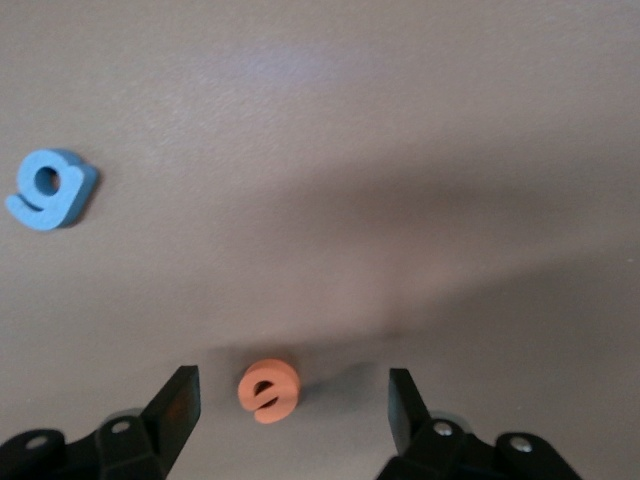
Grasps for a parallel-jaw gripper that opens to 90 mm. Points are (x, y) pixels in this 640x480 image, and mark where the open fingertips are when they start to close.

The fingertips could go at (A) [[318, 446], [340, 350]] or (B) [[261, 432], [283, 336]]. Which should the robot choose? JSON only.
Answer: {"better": "B", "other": "misses"}

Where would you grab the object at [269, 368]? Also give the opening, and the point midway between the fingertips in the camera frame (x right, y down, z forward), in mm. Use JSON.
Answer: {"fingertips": [[219, 368], [322, 402]], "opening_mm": 48, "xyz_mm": [-22, 63, 169]}

